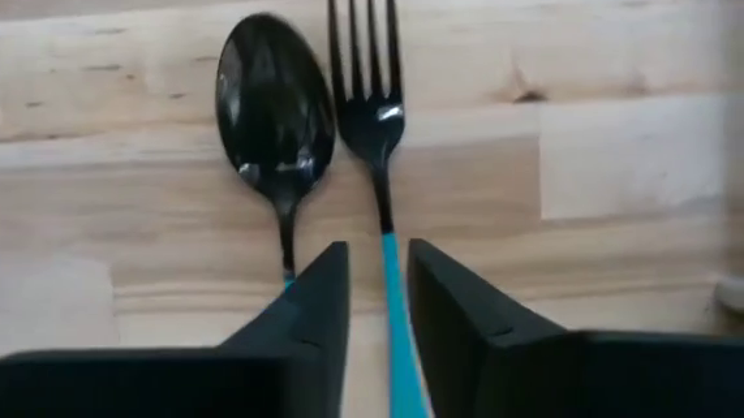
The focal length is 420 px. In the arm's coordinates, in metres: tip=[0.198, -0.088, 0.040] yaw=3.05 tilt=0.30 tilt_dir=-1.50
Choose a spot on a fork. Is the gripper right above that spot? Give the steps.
Fork: pixel (372, 113)
Spot straight below the gripper: (370, 226)
Gap right in the picture ≈ 0.000 m
Gap up in the picture ≈ 0.041 m
Picture right, in the arm's axes = (cos(yaw), sin(yaw)) = (cos(3.05), sin(3.05)) = (-0.996, 0.091)
Picture up, in the arm's axes = (-sin(yaw), cos(yaw)) = (-0.091, -0.996)
Move = gap right * picture right + gap up * picture up = 0.000 * (-0.996, 0.091) + 0.041 * (-0.091, -0.996) = (-0.004, -0.041) m
Target = tip + move = (0.198, -0.088) + (-0.004, -0.041) = (0.194, -0.129) m
Distance to move = sqrt((-0.004)^2 + (-0.041)^2) = 0.041 m
Lined up (within 0.02 m)? 0.041 >= 0.02, so no
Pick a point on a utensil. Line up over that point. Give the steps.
Utensil: pixel (276, 120)
Spot straight below the gripper: (370, 226)
Gap right in the picture ≈ -0.033 m
Gap up in the picture ≈ 0.037 m
Picture right, in the arm's axes = (cos(yaw), sin(yaw)) = (cos(3.05), sin(3.05)) = (-0.996, 0.091)
Picture up, in the arm's axes = (-sin(yaw), cos(yaw)) = (-0.091, -0.996)
Move = gap right * picture right + gap up * picture up = -0.033 * (-0.996, 0.091) + 0.037 * (-0.091, -0.996) = (0.030, -0.040) m
Target = tip + move = (0.198, -0.088) + (0.030, -0.040) = (0.228, -0.128) m
Distance to move = sqrt(0.030^2 + (-0.040)^2) = 0.050 m
Lined up to begin with (within 0.02 m)? 0.050 >= 0.02, so no
